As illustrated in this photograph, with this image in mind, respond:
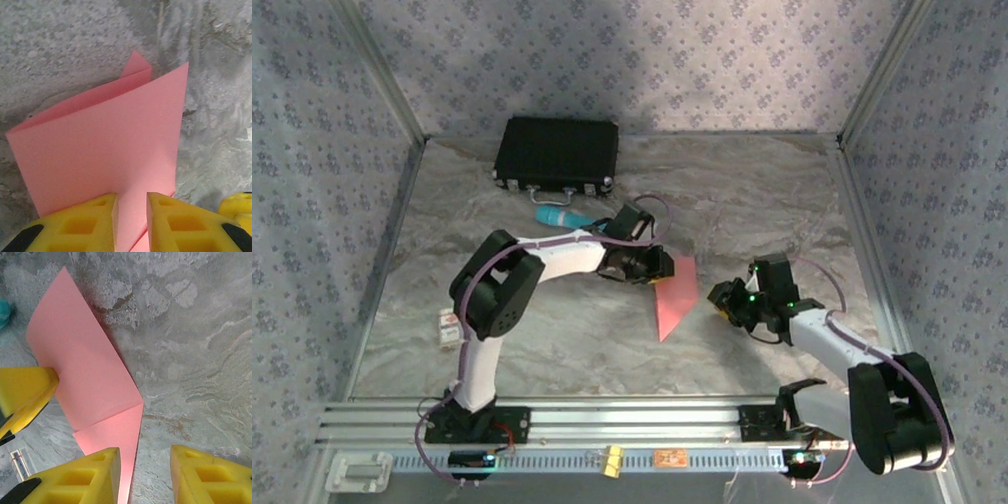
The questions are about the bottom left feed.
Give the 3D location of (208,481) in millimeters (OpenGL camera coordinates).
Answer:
(30, -37, -71)

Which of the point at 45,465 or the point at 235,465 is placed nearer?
the point at 235,465

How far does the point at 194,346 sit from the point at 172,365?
0.056 feet

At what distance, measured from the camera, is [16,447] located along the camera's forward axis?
1.790 feet

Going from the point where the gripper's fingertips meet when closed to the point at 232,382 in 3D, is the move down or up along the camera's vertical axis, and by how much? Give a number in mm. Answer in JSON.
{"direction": "up", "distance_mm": 34}

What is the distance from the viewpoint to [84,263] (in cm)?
14.0

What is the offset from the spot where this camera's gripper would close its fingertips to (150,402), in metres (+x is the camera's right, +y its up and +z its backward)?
(0.007, 0.020, -0.034)

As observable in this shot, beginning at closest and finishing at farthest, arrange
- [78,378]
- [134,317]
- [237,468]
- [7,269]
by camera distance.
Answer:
[237,468], [134,317], [78,378], [7,269]

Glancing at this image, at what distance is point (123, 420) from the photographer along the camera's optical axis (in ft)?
0.49

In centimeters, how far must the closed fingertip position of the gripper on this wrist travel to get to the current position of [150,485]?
7.4

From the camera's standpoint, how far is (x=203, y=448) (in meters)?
0.11

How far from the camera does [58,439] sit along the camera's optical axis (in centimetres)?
28.0

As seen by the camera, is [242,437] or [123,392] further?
[123,392]

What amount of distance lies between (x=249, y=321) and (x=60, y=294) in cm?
13.2

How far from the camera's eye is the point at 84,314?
147mm

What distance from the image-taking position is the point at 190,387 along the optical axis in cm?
10.2

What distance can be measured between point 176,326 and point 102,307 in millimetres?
60

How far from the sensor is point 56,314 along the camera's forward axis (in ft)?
0.54

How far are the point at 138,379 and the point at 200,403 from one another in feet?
0.14

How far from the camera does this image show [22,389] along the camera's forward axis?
14.7cm

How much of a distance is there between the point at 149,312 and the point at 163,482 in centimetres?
11.2

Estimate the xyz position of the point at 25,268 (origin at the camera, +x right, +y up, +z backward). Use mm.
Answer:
(-101, 110, -213)

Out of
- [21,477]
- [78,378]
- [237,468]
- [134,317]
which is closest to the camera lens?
[237,468]

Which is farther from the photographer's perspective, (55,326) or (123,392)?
(55,326)

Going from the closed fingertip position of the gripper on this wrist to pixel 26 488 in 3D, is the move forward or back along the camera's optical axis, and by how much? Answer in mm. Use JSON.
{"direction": "back", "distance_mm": 31}

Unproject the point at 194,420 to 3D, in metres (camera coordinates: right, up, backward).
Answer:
(0.036, -0.022, -0.106)
